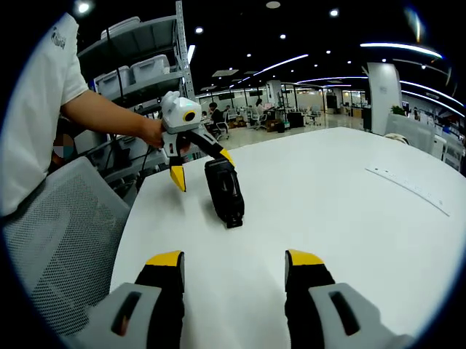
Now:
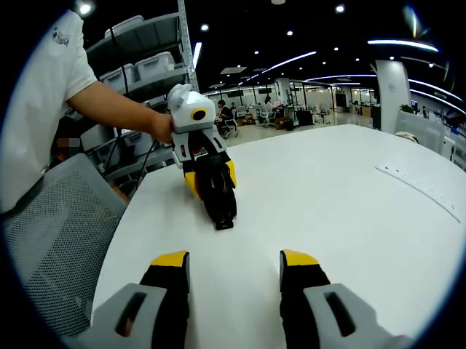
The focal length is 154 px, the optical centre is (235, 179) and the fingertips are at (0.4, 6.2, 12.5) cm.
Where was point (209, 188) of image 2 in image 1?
[220, 191]
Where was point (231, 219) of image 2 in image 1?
[240, 218]
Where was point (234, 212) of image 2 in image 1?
[242, 212]
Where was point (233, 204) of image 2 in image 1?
[241, 205]
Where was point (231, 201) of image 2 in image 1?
[239, 202]
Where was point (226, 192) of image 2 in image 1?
[235, 194]
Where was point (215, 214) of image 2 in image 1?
[225, 215]
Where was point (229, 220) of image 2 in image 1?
[239, 219]
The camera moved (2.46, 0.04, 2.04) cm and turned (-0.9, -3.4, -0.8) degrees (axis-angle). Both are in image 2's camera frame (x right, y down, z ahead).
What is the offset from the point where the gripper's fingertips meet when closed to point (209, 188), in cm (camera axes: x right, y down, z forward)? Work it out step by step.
Match in image 1: (220, 191)
Lens distortion: small
With the camera's turn undone = (220, 191) rotated by (0.9, 3.4, 0.8) degrees = (229, 188)
Parallax in x = 229 - 209 = 20 px
Pixels from centre = 229 - 235 = -6 px
Depth = (focal length · move right - pixels from centre · move ahead) / parallax = (154 · 2.46 - (-6) · 2.04) / 20 = (378.84 - (-12.24)) / 20 = 391.08 / 20 = 19.6 cm
Right of the camera = (x - centre x) · depth / focal length = (209 - 235) · 19.6 / 154 = -3.3 cm
Down from the camera = (y - centre y) · depth / focal length = (188 - 179) · 19.6 / 154 = 1.1 cm
Offset = (right, down, depth) - fingertips = (-3.3, 1.1, 19.6) - (0.4, 6.2, 12.5) = (-3.7, -5.1, 7.1) cm
If I closed now, would that point be between the fingertips? no
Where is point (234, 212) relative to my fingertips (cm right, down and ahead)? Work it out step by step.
Match in image 1: (242, 212)
Lens distortion: small
With the camera's turn undone = (242, 212) rotated by (0.9, 3.4, 0.8) degrees = (251, 210)
Parallax in x = 251 - 234 = 17 px
Pixels from centre = 251 - 235 = 16 px
Depth = (focal length · move right - pixels from centre · move ahead) / parallax = (154 · 2.46 - 16 · 2.04) / 17 = (378.84 - 32.64) / 17 = 346.2 / 17 = 20.4 cm
Right of the camera = (x - centre x) · depth / focal length = (234 - 235) · 20.4 / 154 = -0.1 cm
Down from the camera = (y - centre y) · depth / focal length = (212 - 179) · 20.4 / 154 = 4.4 cm
Offset = (right, down, depth) - fingertips = (-0.1, 4.4, 20.4) - (0.4, 6.2, 12.5) = (-0.5, -1.8, 7.9) cm
If I closed now, would that point be between the fingertips? no
